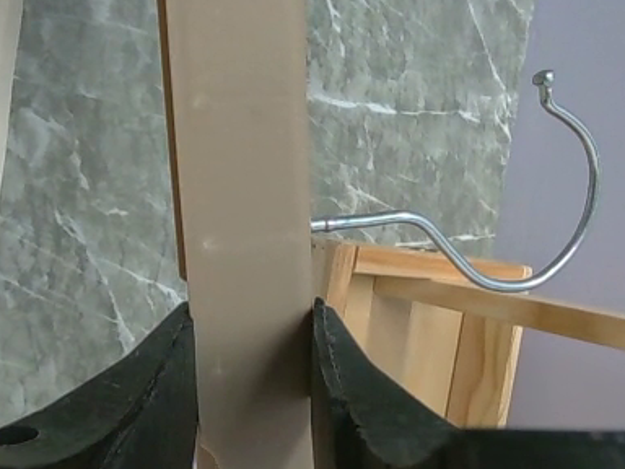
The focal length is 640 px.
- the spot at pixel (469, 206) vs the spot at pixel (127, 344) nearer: the spot at pixel (127, 344)
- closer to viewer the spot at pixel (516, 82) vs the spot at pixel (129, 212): the spot at pixel (129, 212)
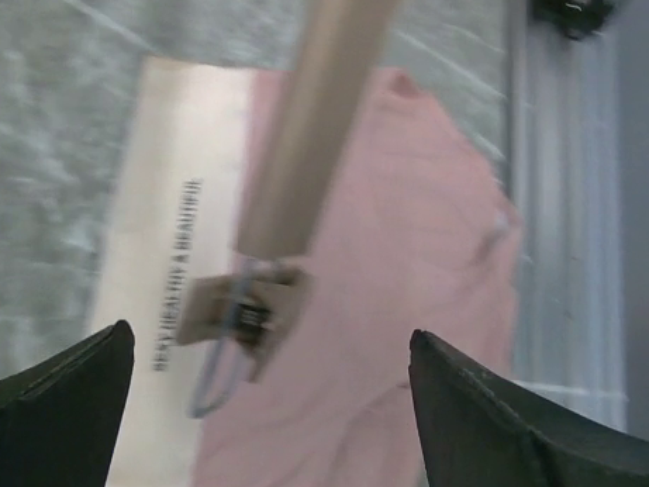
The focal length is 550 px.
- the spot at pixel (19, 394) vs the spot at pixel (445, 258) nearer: the spot at pixel (19, 394)
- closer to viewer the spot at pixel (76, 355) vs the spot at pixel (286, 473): the spot at pixel (76, 355)
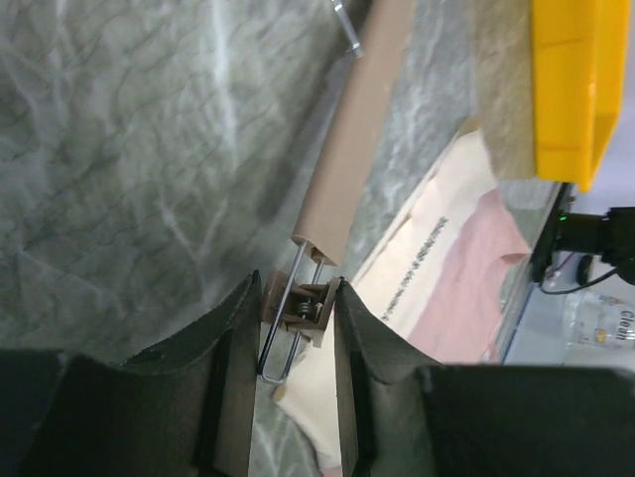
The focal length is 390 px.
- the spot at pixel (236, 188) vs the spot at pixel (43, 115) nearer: the spot at pixel (43, 115)
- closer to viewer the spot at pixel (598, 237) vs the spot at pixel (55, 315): the spot at pixel (55, 315)
